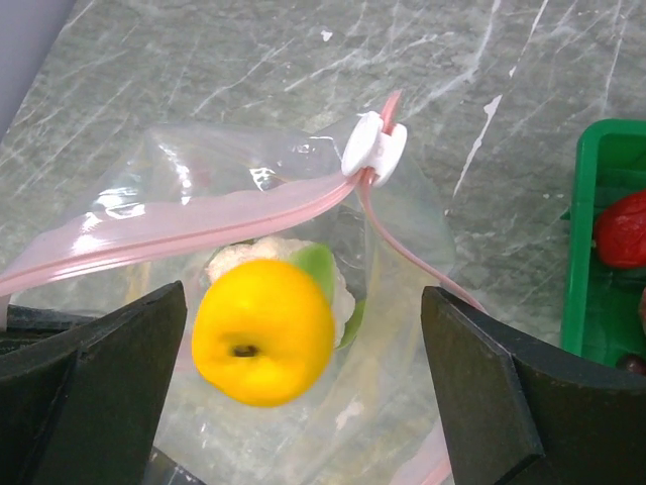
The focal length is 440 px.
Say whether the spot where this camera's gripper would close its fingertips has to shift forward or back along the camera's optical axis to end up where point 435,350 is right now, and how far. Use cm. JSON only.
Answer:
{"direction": "back", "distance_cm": 1.9}

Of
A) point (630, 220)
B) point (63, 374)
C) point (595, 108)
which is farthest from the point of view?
point (595, 108)

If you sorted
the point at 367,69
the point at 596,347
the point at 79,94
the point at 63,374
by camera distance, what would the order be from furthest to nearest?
the point at 79,94 > the point at 367,69 > the point at 596,347 > the point at 63,374

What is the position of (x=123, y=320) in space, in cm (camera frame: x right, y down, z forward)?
(-4.9, 1.9, 10.6)

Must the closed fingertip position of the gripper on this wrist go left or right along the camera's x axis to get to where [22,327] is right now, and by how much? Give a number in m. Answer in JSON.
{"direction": "left", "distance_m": 0.071}

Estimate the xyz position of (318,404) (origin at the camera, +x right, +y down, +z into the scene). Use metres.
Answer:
(-0.004, 0.141, 0.382)

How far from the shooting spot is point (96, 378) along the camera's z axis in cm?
9.0

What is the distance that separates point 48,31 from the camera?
1.724ft

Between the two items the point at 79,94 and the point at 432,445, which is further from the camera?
the point at 79,94

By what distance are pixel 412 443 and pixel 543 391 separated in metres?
0.325

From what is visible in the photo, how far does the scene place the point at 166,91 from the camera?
47.2 cm

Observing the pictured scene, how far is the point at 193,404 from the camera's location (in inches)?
16.10

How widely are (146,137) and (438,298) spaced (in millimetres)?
408

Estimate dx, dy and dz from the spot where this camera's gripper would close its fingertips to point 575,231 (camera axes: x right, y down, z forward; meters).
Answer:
(0.180, -0.025, 0.151)

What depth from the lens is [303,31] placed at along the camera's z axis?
444 millimetres

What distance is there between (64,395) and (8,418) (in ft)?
0.047

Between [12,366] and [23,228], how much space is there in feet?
1.638

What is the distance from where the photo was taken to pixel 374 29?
42.6 centimetres

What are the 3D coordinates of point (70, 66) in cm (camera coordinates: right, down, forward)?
(-29.9, -20.8, 51.1)

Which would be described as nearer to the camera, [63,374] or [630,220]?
[63,374]

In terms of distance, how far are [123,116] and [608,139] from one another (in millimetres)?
462

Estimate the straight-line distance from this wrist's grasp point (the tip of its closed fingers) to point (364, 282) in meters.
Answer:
0.245

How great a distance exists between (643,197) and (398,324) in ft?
0.671

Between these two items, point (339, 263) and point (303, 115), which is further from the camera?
point (303, 115)

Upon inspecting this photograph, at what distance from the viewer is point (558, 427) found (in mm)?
65

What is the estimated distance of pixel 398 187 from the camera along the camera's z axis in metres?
0.392

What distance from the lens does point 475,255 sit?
0.371m
